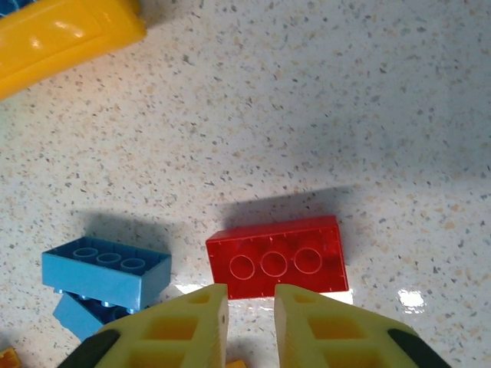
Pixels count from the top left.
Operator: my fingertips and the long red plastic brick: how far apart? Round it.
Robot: 5 cm
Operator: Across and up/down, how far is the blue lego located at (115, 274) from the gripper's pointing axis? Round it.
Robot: left by 7 cm, down by 4 cm
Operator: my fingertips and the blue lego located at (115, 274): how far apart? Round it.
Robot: 9 cm
